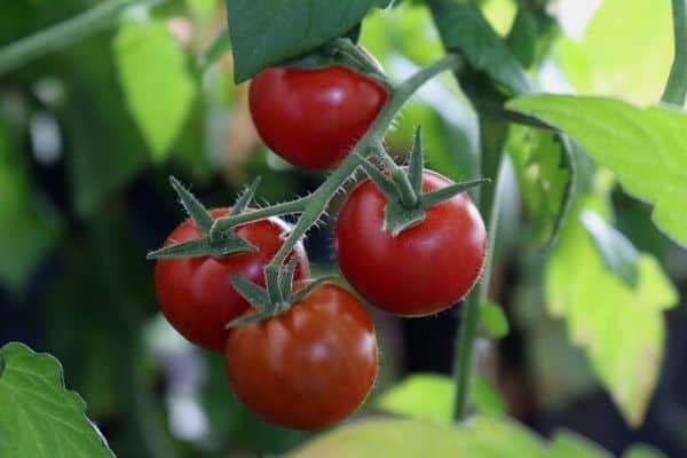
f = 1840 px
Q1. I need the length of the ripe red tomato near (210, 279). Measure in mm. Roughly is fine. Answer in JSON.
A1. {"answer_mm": 30}

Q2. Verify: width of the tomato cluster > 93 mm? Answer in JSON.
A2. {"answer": false}

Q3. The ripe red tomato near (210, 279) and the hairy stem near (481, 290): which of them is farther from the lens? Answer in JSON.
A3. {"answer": "hairy stem"}

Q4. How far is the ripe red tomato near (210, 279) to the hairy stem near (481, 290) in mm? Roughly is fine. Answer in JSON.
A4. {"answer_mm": 99}

